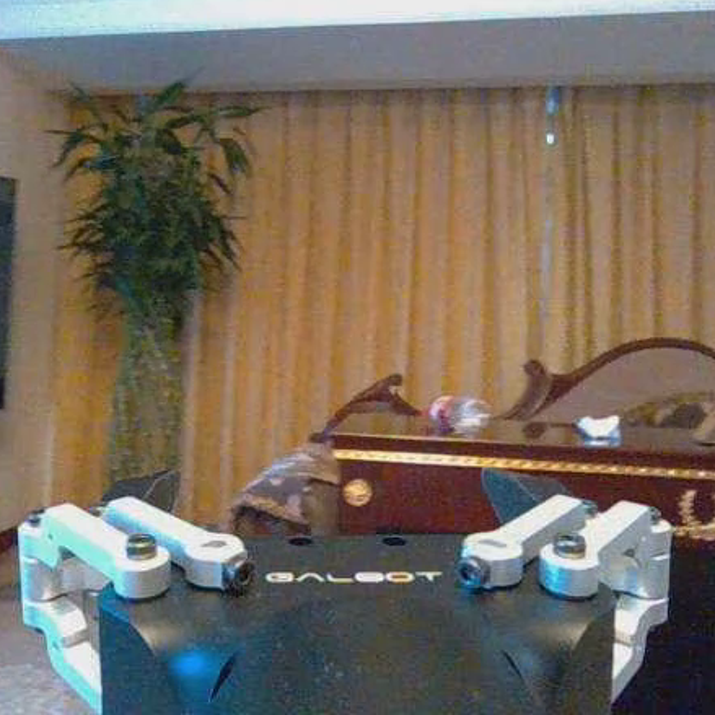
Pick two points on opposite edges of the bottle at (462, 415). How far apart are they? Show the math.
True size: about 11.3 cm
Endpoints: (430, 415), (489, 415)
Apparent size = 489 - 430 = 59 px
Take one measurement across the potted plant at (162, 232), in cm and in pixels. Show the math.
True size: about 148.2 cm
Endpoints: (153, 95), (177, 459)
Apparent size = sqrt((177 - 153)^2 + (459 - 95)^2) = 365 px
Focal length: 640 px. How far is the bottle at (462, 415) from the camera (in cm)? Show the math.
Distance = focal length * true size / apparent size = 640 * 11.3 / 59 = 122.6 cm
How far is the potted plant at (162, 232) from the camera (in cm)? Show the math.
Distance = focal length * true size / apparent size = 640 * 148.2 / 365 = 259.9 cm
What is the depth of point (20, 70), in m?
3.013
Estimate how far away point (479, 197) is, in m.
3.138
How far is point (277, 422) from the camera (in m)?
3.215
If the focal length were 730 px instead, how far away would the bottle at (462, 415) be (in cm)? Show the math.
Distance = focal length * true size / apparent size = 730 * 11.3 / 59 = 139.8 cm
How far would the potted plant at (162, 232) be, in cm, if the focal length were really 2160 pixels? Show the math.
Distance = focal length * true size / apparent size = 2160 * 148.2 / 365 = 877.0 cm
